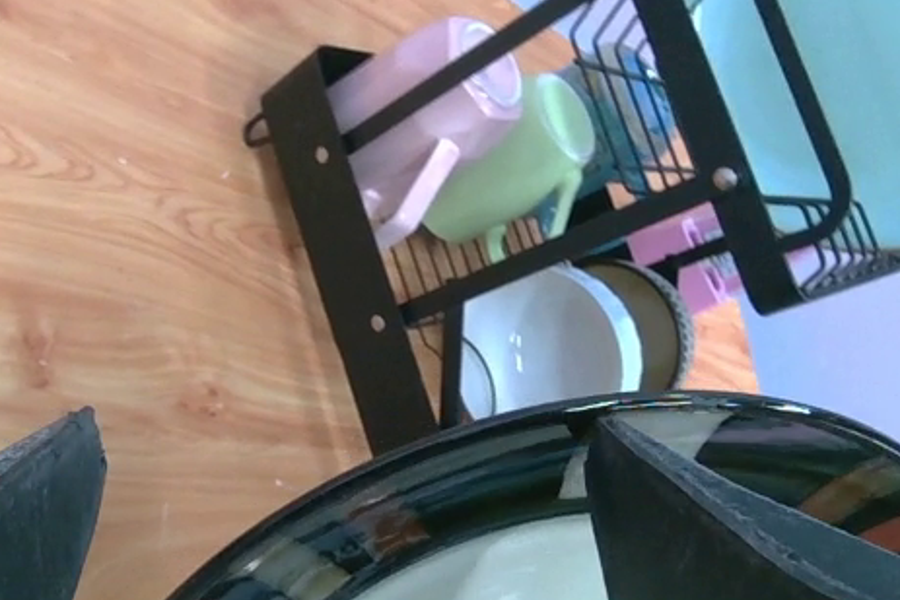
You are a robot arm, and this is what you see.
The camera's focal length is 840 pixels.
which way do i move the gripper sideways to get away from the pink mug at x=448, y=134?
left
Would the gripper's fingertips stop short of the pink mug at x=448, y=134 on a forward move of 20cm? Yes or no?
yes
